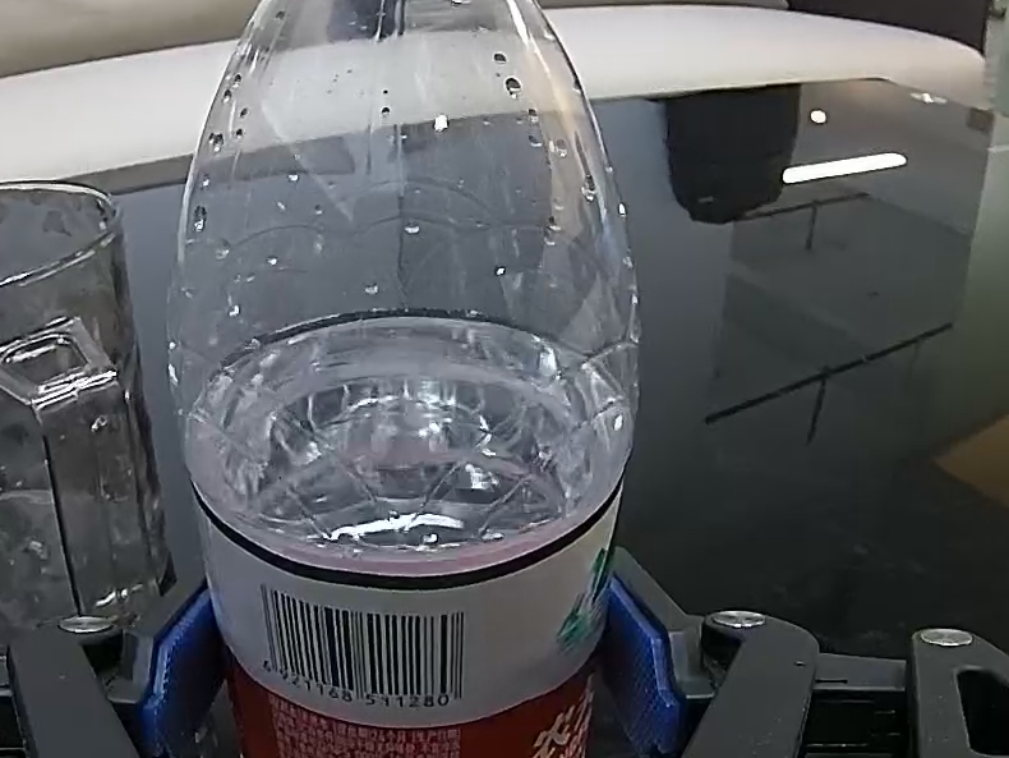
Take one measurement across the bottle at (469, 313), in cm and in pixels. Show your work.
Real size ≈ 5.1 cm
Edges: (170, 313), (635, 313)
Size in the image = 635 − 170 = 465 px
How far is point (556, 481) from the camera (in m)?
0.097
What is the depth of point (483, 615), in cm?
9.8
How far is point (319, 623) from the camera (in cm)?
9.9
